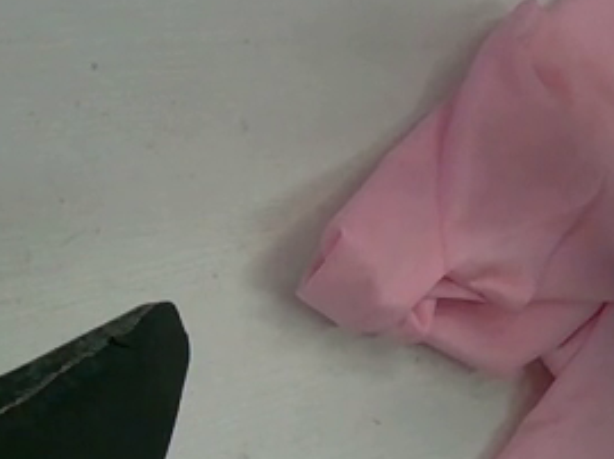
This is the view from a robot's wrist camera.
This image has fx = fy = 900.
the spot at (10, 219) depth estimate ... 37.8cm
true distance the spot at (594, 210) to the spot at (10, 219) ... 28.3cm
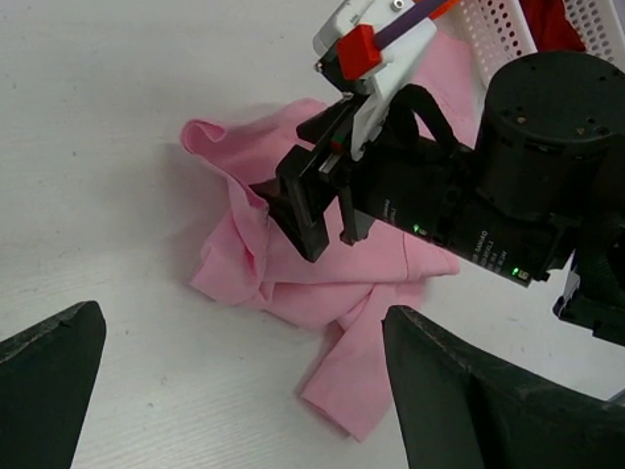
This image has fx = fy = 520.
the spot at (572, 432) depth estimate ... 6.3cm
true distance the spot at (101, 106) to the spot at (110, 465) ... 26.7cm
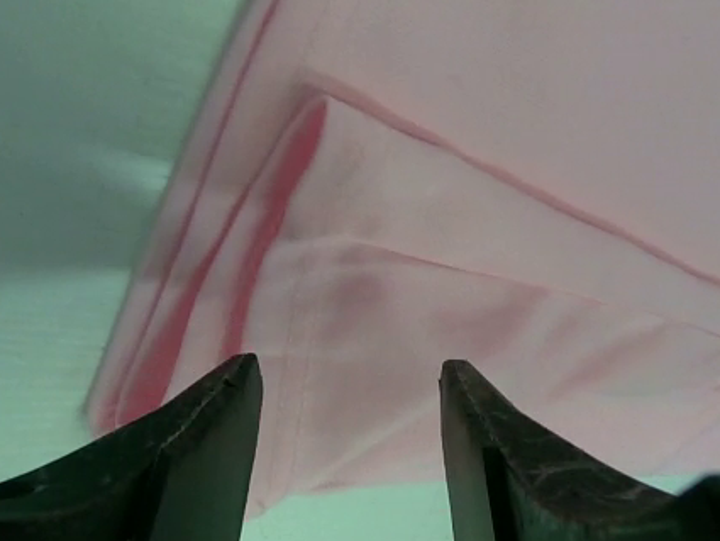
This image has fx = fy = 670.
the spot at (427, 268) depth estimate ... 19.7cm
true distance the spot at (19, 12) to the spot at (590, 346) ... 22.6cm
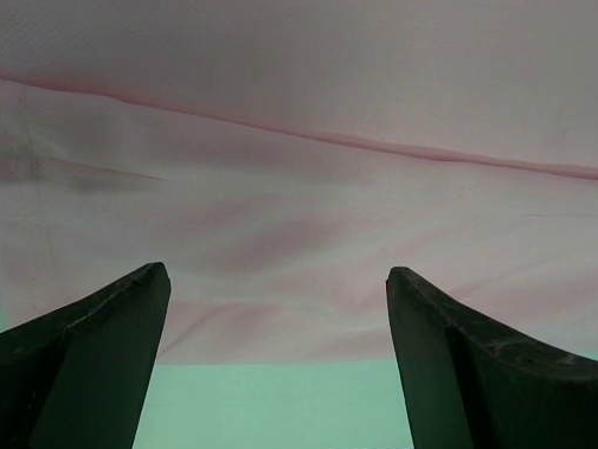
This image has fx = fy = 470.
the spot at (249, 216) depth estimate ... 19.1cm
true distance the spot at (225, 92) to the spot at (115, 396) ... 9.9cm
